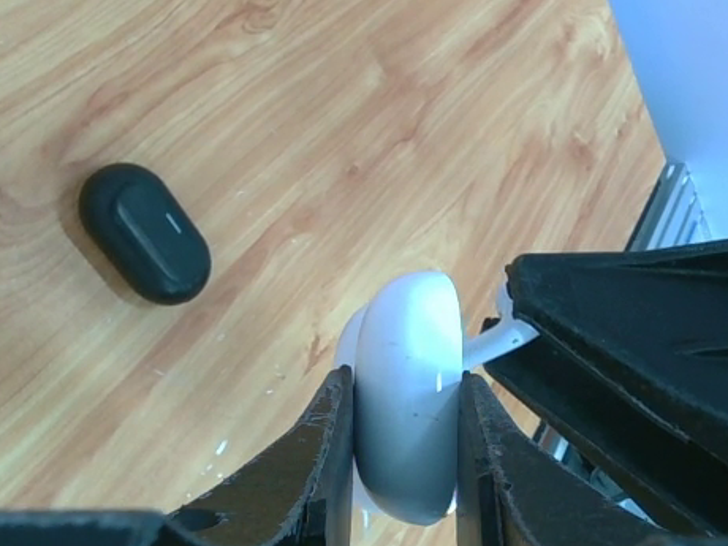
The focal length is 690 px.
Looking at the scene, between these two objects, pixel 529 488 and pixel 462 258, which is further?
pixel 462 258

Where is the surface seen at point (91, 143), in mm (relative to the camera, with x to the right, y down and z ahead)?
(-118, -56, 309)

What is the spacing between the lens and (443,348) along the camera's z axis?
0.135 metres

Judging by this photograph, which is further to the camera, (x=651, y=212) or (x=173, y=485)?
(x=651, y=212)

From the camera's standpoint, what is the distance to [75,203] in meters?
0.302

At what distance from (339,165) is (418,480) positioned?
30.0cm

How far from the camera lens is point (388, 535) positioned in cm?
41.2

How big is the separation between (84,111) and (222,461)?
17.3 centimetres

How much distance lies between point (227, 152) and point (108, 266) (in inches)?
3.40

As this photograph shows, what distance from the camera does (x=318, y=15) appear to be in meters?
0.407

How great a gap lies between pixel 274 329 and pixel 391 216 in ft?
0.381

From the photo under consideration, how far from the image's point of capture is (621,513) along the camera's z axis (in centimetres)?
7.7

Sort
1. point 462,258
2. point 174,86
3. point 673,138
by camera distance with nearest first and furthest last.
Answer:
1. point 174,86
2. point 462,258
3. point 673,138

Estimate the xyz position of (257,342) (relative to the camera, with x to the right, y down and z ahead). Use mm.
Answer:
(-55, 36, 359)

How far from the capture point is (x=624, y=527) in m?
0.072

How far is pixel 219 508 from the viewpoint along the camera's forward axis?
0.078m

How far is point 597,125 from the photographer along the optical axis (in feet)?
2.106

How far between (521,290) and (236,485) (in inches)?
3.07

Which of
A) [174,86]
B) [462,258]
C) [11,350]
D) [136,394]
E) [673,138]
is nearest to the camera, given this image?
[11,350]

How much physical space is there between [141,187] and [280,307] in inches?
4.06

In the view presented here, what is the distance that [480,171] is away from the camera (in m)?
0.507

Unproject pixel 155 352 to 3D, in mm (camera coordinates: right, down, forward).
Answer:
(-95, 37, 321)
